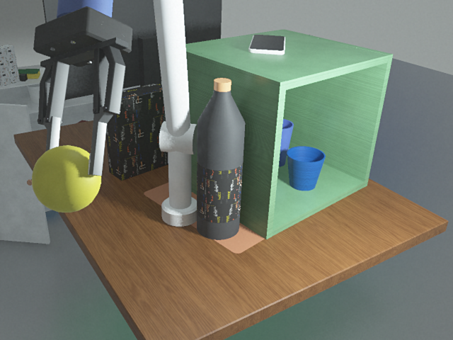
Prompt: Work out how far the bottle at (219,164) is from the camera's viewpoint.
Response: ~85.8 cm

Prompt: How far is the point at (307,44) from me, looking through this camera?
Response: ~105.9 cm

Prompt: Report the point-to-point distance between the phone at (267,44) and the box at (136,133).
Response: ~36.6 cm

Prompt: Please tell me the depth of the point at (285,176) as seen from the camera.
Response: ~115.2 cm

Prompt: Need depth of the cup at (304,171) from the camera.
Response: ~105.6 cm

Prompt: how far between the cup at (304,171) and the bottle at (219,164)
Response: ~27.3 cm

